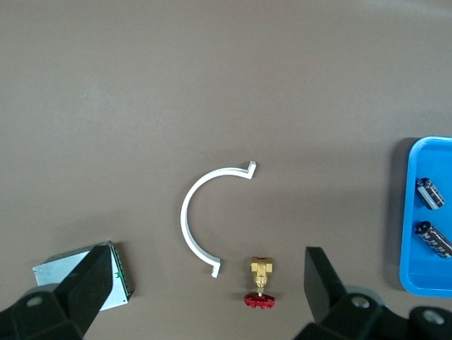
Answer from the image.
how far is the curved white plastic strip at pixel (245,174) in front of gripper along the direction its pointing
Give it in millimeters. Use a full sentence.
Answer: The forward offset of the curved white plastic strip at pixel (245,174) from the gripper's fingertips along the gripper's pointing direction is 373 mm.
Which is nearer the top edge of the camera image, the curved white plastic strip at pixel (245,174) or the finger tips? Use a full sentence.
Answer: The curved white plastic strip at pixel (245,174) is nearer the top of the camera image than the finger tips.
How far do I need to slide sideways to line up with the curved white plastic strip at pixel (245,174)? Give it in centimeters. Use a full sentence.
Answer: I need to move sideways to line up with the curved white plastic strip at pixel (245,174), and the move is 3.8 cm right.
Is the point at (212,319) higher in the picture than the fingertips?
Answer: No.
